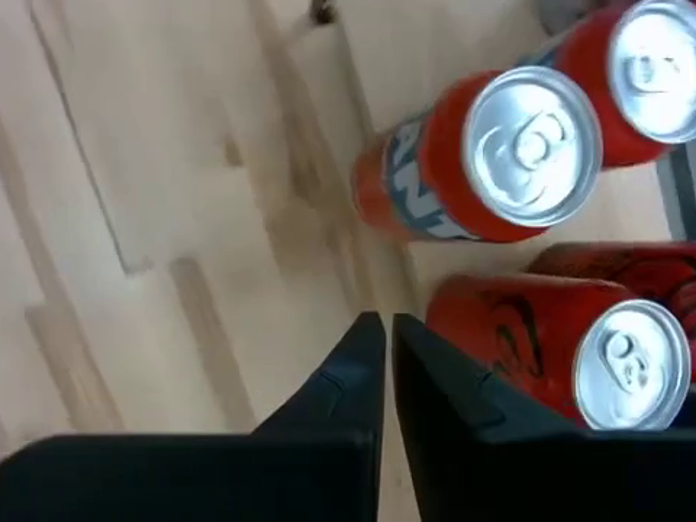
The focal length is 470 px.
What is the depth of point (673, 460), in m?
0.034
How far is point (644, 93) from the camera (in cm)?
17.3
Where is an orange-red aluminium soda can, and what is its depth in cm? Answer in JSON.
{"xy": [579, 341], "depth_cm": 17.1}
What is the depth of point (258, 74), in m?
0.295
